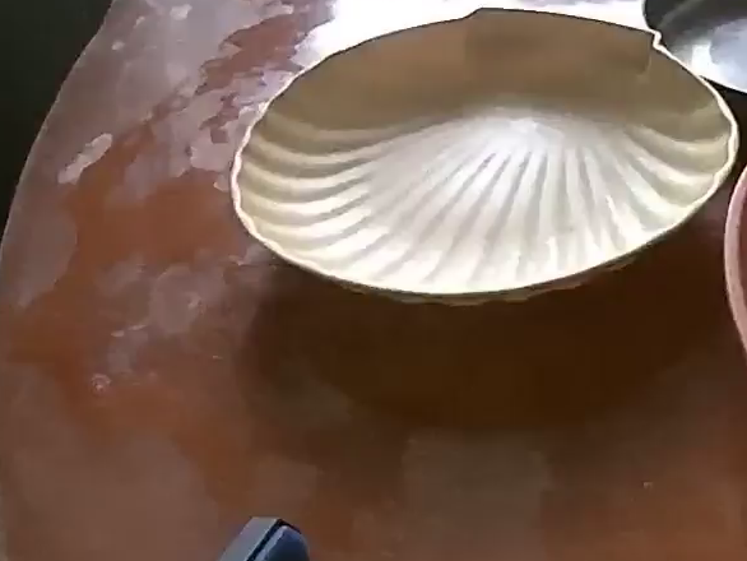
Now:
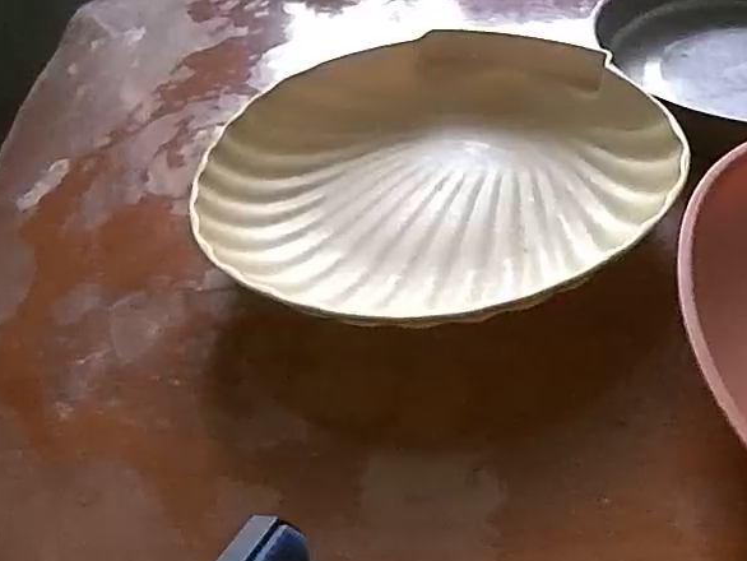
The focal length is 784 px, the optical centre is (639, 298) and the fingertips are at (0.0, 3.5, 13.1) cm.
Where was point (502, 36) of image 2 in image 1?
[551, 16]
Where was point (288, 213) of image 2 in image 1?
[332, 189]
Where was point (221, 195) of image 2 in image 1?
[264, 170]
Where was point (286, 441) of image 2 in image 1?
[330, 420]
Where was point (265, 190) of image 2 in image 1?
[309, 166]
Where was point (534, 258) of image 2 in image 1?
[579, 237]
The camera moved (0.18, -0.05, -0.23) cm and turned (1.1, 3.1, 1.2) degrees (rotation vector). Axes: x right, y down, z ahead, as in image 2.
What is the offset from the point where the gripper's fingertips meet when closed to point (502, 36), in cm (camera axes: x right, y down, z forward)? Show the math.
Match in image 1: (551, 16)
Lens distortion: small
Without the rotation = (551, 16) rotated by (-1.1, -3.1, -1.2) degrees = (503, 33)
Parallax in y = 33 - 36 = -3 px, too small to triangulate
Depth by eye ≈ 27.1 cm
Right of the camera ≈ -5.0 cm
Down from the camera ≈ -9.5 cm
From the fingertips = (right, down, depth) - fingertips = (-5.0, -9.5, 27.1) - (0.0, 3.5, 13.1) = (-5.0, -13.0, 14.0) cm
Between the fingers? no
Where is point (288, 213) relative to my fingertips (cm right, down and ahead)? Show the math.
Match in image 1: (332, 189)
Lens distortion: too large to triangulate
Depth by eye ≈ 23.0 cm
Right of the camera ≈ -11.1 cm
Down from the camera ≈ -2.7 cm
From the fingertips = (right, down, depth) - fingertips = (-11.1, -2.7, 23.0) - (0.0, 3.5, 13.1) = (-11.1, -6.2, 9.9) cm
Between the fingers? no
